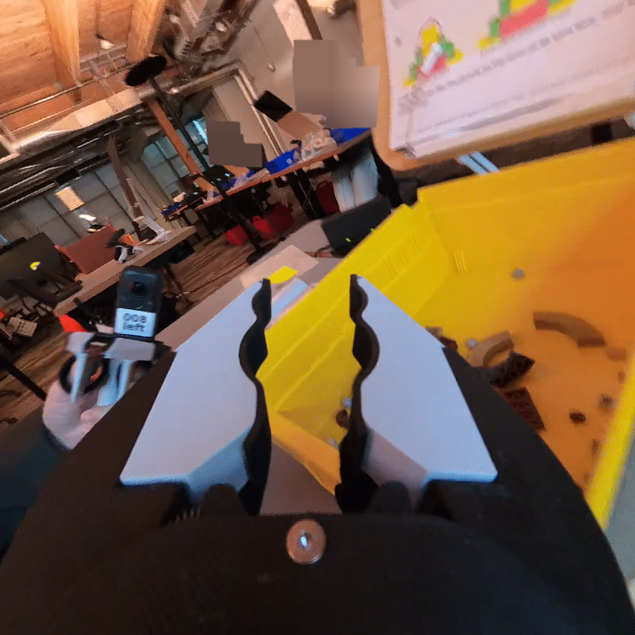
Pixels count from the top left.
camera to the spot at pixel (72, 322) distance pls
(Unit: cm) 415.9 centimetres.
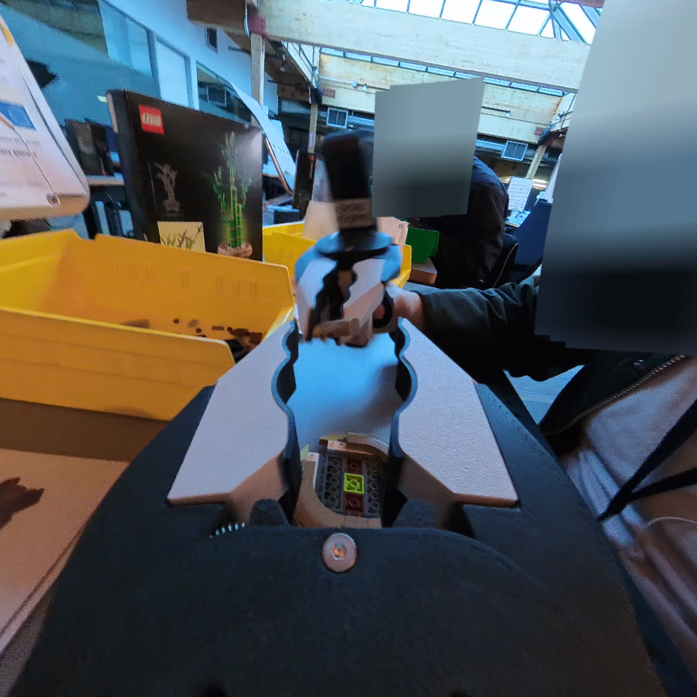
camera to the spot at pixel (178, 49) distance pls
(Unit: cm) 484.1 centimetres.
